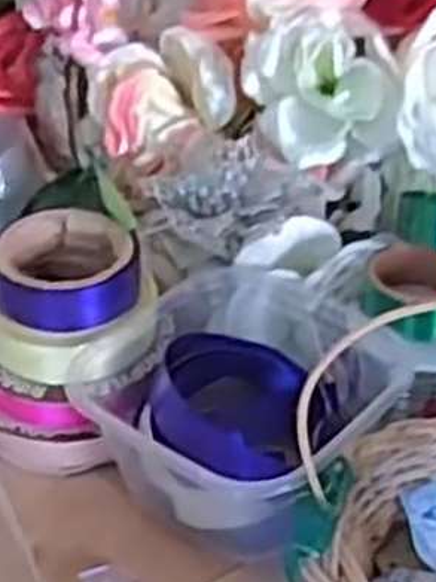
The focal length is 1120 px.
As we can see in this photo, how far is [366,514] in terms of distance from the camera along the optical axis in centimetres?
42.9

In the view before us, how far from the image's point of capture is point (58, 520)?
1.550ft

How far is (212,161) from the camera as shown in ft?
1.77

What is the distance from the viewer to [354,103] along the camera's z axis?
51.8cm

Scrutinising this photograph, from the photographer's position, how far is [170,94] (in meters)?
0.56

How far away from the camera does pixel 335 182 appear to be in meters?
0.56

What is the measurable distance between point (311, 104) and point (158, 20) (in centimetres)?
10.9

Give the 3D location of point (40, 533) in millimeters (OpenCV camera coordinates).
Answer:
(-72, 100, 468)

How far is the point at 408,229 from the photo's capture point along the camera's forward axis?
1.729 feet

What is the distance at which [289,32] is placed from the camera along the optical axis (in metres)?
0.52

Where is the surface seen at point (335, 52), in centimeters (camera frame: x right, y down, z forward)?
(5.5, -11.1, 51.3)

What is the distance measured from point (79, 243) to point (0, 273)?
5.2 centimetres

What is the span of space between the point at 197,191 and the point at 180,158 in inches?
0.84

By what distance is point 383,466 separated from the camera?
0.43m

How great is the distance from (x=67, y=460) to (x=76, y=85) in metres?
0.20

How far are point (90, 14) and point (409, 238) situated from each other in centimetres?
19.3

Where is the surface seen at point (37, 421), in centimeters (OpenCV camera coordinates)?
(-7.8, 5.7, 49.2)
